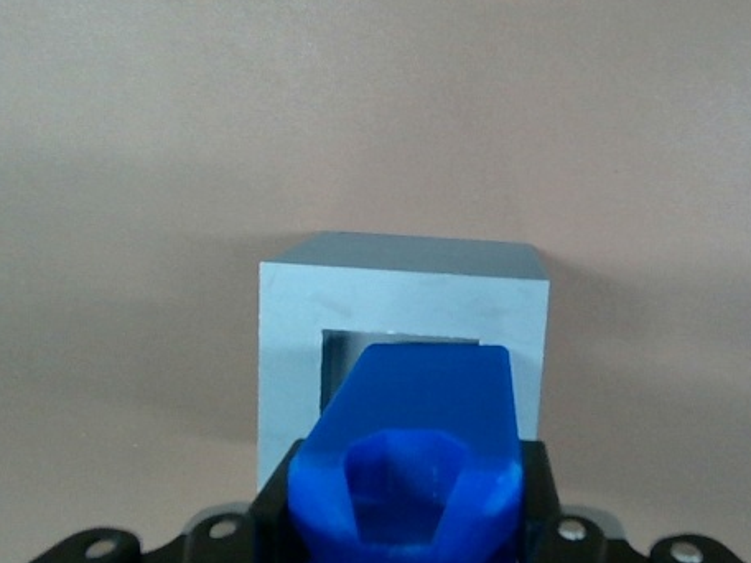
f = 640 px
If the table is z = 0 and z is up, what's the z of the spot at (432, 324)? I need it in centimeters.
about 7.7 cm
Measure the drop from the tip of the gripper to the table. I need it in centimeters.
about 12.6 cm
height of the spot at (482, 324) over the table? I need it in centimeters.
about 7.8 cm
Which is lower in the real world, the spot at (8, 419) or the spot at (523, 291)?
the spot at (8, 419)
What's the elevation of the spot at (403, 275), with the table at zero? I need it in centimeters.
about 7.8 cm
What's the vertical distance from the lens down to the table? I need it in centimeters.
about 27.2 cm
